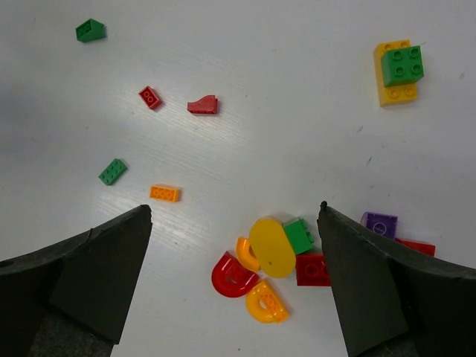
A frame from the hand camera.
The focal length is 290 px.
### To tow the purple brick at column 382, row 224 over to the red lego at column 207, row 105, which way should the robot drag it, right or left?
left

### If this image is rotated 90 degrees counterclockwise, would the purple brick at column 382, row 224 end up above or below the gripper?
above

